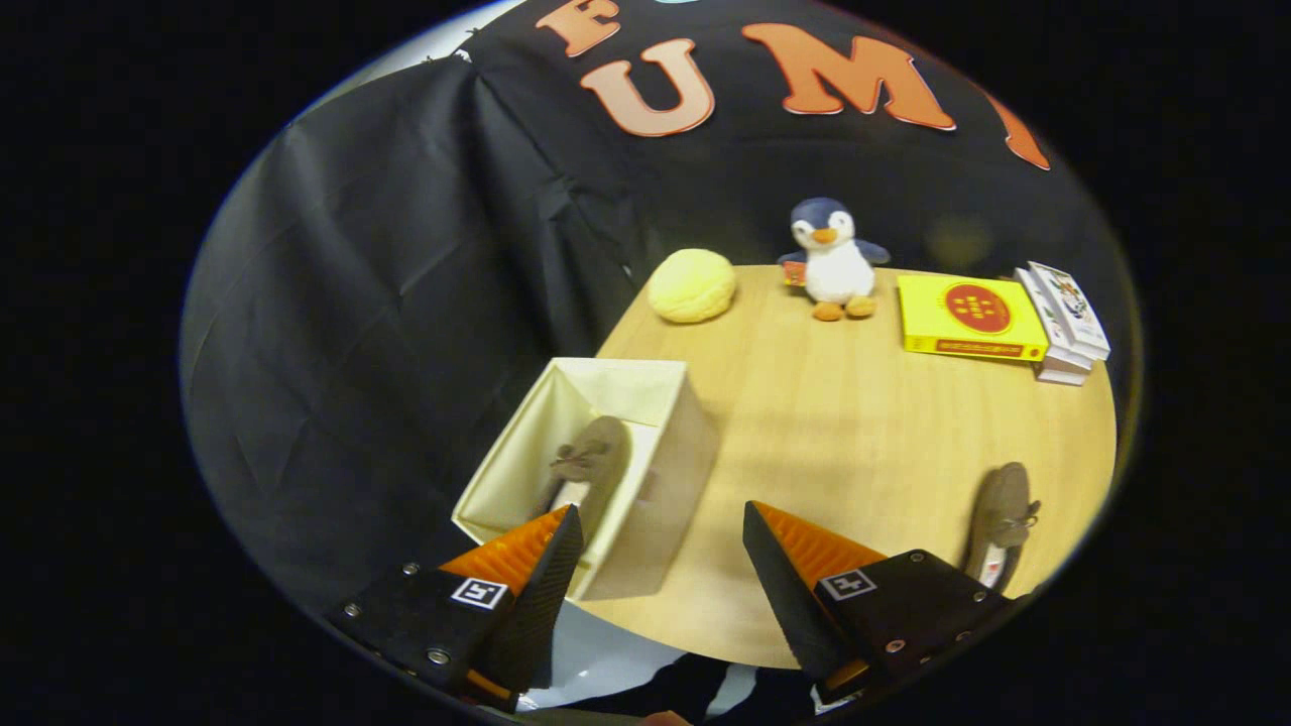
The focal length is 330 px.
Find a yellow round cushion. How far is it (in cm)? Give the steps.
Pixel: (692, 285)
Endpoints: (644, 286), (736, 286)
Span in pixels = 736 - 644 = 92 px
Real span ≈ 16.8 cm
Distance from the camera = focal length * real span / span in pixels = 330 * 16.8 / 92 = 60.3 cm
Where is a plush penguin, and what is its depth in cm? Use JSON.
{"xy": [835, 260], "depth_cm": 43.5}
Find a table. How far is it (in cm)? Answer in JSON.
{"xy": [857, 434], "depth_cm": 35.4}
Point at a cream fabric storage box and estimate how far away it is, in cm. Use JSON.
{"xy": [661, 444], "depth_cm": 28.7}
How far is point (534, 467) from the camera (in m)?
0.403
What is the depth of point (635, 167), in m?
0.697
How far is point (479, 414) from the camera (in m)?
0.789
